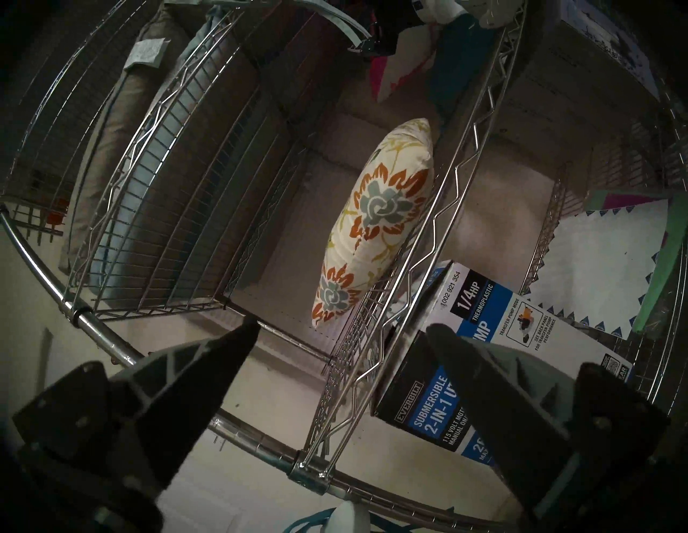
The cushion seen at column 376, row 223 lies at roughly 0.308 m from the camera.
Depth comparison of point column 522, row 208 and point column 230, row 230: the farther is point column 522, row 208.
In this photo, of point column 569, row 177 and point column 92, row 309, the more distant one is point column 569, row 177.
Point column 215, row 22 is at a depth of 0.325 m.
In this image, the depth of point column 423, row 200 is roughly 0.278 m.
